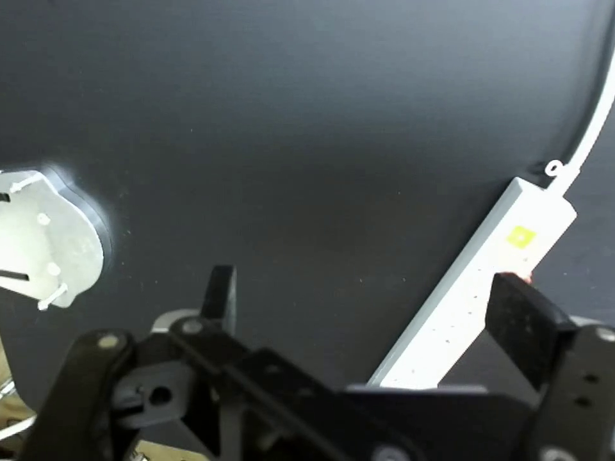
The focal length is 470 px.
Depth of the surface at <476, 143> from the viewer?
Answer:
That's 443 mm.
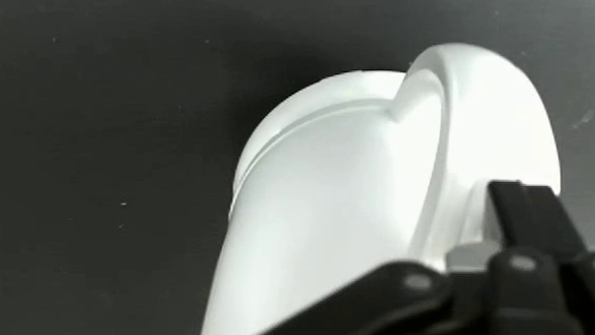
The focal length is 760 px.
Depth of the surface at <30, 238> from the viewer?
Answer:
That's 392 mm.
